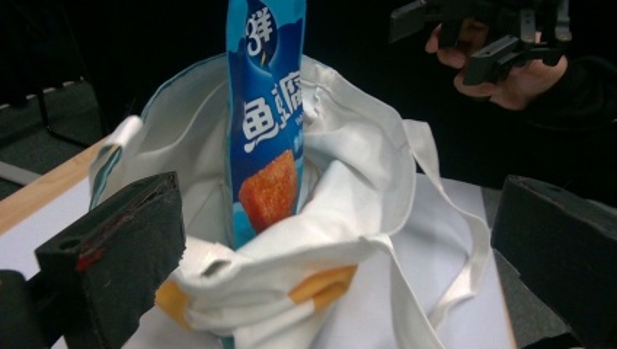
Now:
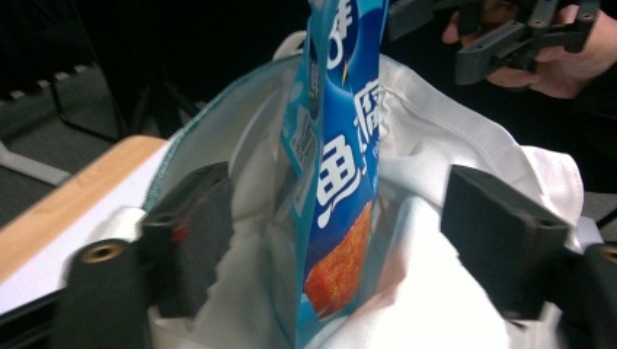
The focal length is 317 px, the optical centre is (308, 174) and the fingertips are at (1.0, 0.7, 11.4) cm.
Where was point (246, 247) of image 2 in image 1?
[210, 202]
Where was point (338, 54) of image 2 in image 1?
[257, 48]
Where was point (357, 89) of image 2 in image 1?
[282, 76]
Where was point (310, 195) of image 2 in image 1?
[235, 126]
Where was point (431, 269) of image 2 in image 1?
[332, 199]
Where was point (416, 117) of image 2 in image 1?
[340, 105]
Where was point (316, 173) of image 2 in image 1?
[241, 115]
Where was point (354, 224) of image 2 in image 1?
[275, 160]
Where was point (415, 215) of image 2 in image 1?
[331, 171]
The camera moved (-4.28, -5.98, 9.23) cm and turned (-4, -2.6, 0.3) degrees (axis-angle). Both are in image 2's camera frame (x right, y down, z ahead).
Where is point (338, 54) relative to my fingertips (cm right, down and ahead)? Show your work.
Same point in image 1: (257, 48)
Lens distortion: small
Corrected for the turn = (257, 48) rotated by (4, 2.6, -0.3) degrees = (270, 23)
Shift in x = 270 - 338 = -68 px
Pixels from centre = 270 - 308 = -38 px
Depth = (focal length * move right - pixels from centre * move ahead) / shift = (317 * (-4.28) - (-38) * 9.23) / (-68) = (-1356.76 - (-350.74)) / (-68) = -1006.02 / (-68) = 14.8 cm
Right of the camera = (x - centre x) * depth / focal length = (338 - 308) * 14.8 / 317 = 1.4 cm
Down from the camera = (y - centre y) * depth / focal length = (54 - 174) * 14.8 / 317 = -5.6 cm
From the fingertips = (right, down, depth) - fingertips = (1.4, -5.6, 14.8) - (1.0, 0.7, 11.4) = (0.4, -6.3, 3.4) cm
Would closing now pinch that exact spot? no
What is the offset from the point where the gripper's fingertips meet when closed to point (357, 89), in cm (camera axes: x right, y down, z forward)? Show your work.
Same point in image 1: (282, 76)
Lens distortion: small
Corrected for the turn = (282, 76) rotated by (4, 2.6, -0.3) degrees = (295, 52)
Shift in x = 295 - 357 = -62 px
Pixels from centre = 295 - 308 = -13 px
Depth = (focal length * move right - pixels from centre * move ahead) / shift = (317 * (-4.28) - (-13) * 9.23) / (-62) = (-1356.76 - (-119.99)) / (-62) = -1236.77 / (-62) = 19.9 cm
Right of the camera = (x - centre x) * depth / focal length = (357 - 308) * 19.9 / 317 = 3.1 cm
Down from the camera = (y - centre y) * depth / focal length = (89 - 174) * 19.9 / 317 = -5.3 cm
From the fingertips = (right, down, depth) - fingertips = (3.1, -5.3, 19.9) - (1.0, 0.7, 11.4) = (2.1, -6.0, 8.5) cm
Would closing now pinch that exact spot? no
